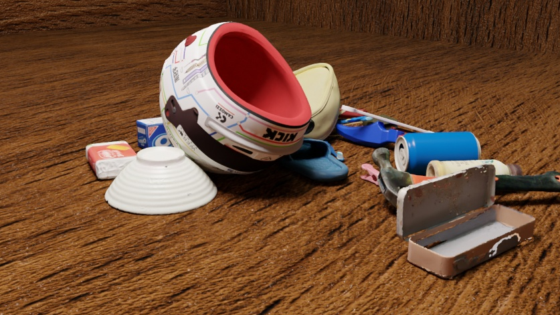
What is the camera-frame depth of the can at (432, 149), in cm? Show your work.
Edges: (394, 154), (480, 152)
True span across the line of sight ≈ 16.1 cm
Span in pixels = sqrt((480 - 394)^2 + (154 - 152)^2) = 86 px
Focal length ≈ 610 px
Distance from the camera = focal length * true span / span in pixels = 610 * 16.1 / 86 = 114.2 cm
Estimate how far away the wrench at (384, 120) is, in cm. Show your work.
Edges: (339, 110), (433, 131)
True span across the line of sight ≈ 20.5 cm
Span in pixels = sqrt((433 - 339)^2 + (131 - 110)^2) = 96 px
Distance from the camera = focal length * true span / span in pixels = 610 * 20.5 / 96 = 130.3 cm
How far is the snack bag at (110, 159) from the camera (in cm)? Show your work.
Edges: (85, 154), (136, 154)
True span across the line of sight ≈ 9.1 cm
Span in pixels = 136 - 85 = 51 px
Distance from the camera = focal length * true span / span in pixels = 610 * 9.1 / 51 = 108.8 cm
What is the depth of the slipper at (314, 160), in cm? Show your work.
Edges: (291, 153), (346, 178)
True span across the line of sight ≈ 11.2 cm
Span in pixels = sqrt((346 - 291)^2 + (178 - 153)^2) = 60 px
Distance from the camera = focal length * true span / span in pixels = 610 * 11.2 / 60 = 113.9 cm
